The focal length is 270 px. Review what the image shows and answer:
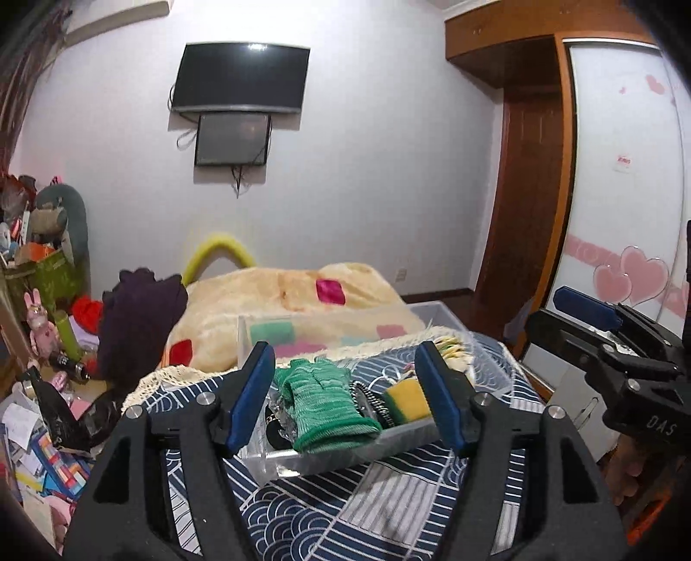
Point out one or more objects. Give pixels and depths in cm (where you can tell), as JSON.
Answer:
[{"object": "dark beaded ring", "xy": [371, 398]}, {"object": "green glove", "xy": [322, 404], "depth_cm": 17.1}, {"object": "clear bin", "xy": [471, 345]}]

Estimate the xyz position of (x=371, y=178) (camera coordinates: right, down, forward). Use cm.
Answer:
(16.5, -65.9, 163.1)

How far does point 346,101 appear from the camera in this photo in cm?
136.4

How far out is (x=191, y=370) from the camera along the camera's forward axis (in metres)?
0.287

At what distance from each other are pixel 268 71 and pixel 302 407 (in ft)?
5.143

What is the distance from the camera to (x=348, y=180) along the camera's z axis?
1580 mm

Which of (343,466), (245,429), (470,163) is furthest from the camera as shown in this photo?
(470,163)

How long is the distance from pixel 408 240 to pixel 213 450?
1.977 metres

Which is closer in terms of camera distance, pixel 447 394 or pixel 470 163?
pixel 447 394

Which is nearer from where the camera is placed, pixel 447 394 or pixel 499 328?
pixel 447 394

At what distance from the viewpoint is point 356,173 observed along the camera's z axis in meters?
1.579

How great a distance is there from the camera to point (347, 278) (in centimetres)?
88.5

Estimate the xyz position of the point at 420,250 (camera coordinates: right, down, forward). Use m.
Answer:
(0.582, -0.226, 2.020)

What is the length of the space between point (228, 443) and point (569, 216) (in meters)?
1.528

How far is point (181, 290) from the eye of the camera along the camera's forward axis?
73.0cm

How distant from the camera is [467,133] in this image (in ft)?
5.861

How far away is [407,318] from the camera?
1.117 ft

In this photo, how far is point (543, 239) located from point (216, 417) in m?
2.202
